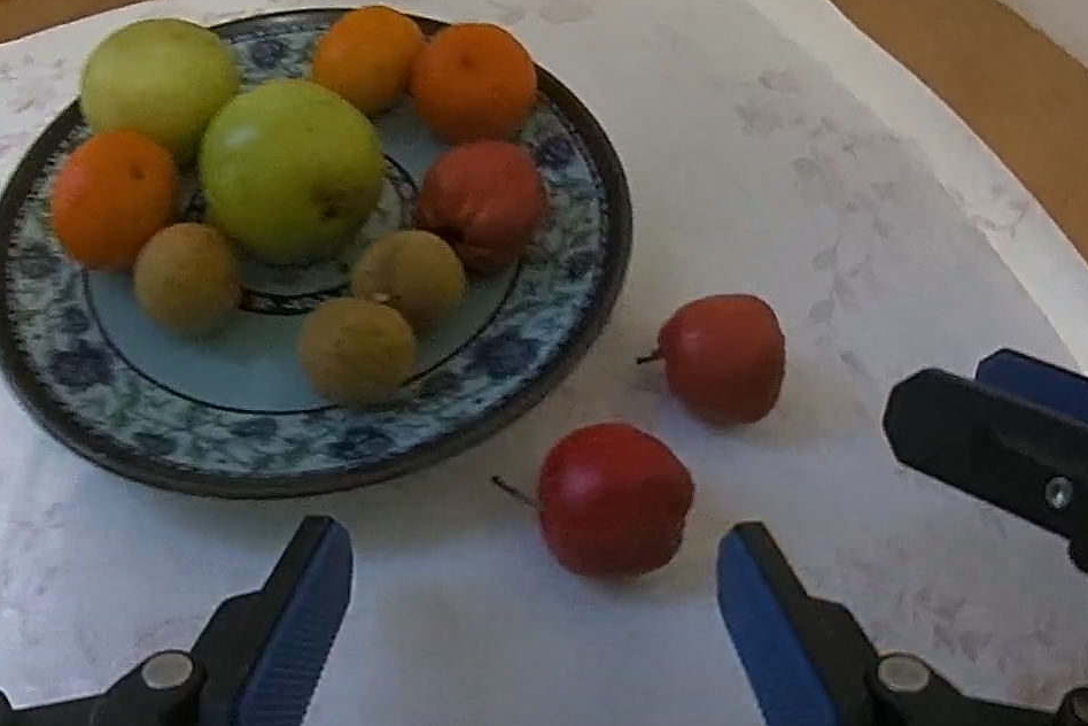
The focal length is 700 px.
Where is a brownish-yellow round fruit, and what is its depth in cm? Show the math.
Position in the image: (416, 272)
Edge pixels: (368, 249), (459, 301)
Size in pixels = sqrt((459 - 368)^2 + (301 - 249)^2) = 105 px
Real size ≈ 2.3 cm
Depth = focal length * real size / size in pixels = 700 * 2.3 / 105 = 15.3 cm
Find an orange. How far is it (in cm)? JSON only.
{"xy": [115, 188], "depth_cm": 14.0}
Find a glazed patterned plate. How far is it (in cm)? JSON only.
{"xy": [224, 417], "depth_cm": 14.2}
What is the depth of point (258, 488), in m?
0.123
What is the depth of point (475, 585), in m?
0.137
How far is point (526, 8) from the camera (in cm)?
26.3
